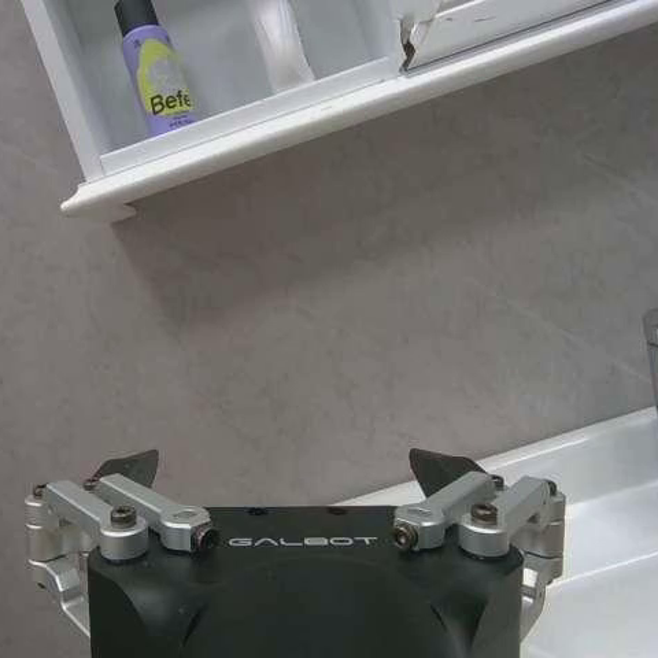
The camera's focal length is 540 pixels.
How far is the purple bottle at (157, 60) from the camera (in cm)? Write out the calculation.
Real size: about 3.2 cm
Edges: (129, 71), (175, 54)
Size in pixels = sqrt((175 - 129)^2 + (71 - 54)^2) = 49 px
Depth = focal length * real size / size in pixels = 540 * 3.2 / 49 = 35.3 cm
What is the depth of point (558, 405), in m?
0.427
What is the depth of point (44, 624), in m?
0.454
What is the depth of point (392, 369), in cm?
42.2
